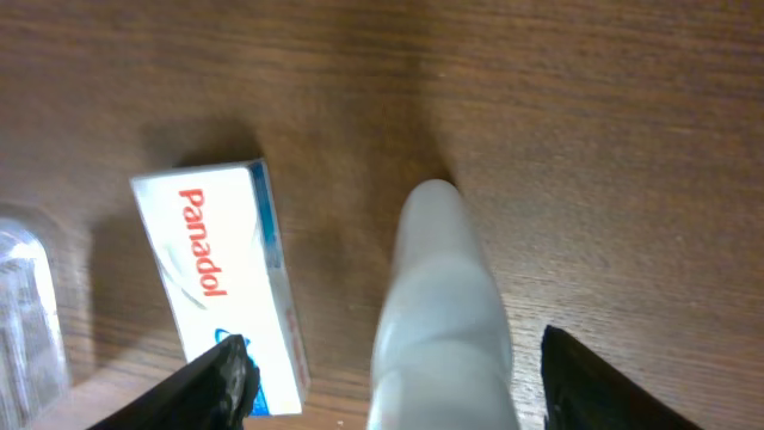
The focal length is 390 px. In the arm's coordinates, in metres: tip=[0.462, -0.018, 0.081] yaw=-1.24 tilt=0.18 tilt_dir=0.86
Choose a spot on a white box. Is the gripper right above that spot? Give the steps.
White box: at (205, 204)
Where the gripper would land: (396, 237)
Gap right in the image ≈ -0.076 m
Gap up in the image ≈ 0.020 m
Image right, in the arm's axes = (cos(yaw), sin(yaw)) = (cos(-1.24), sin(-1.24)) = (0.325, -0.946)
Image up, in the arm's axes = (-sin(yaw), cos(yaw)) = (0.946, 0.325)
Move = gap right · image right + gap up · image up = -0.076 · (0.325, -0.946) + 0.020 · (0.946, 0.325) = (-0.006, 0.078) m
New position = tip + move = (0.462, -0.018) + (-0.006, 0.078) = (0.456, 0.060) m
Distance to move = √((-0.006)² + 0.078²) = 0.078 m
Lined up (within 0.02 m)? 0.078 ≥ 0.02, so no
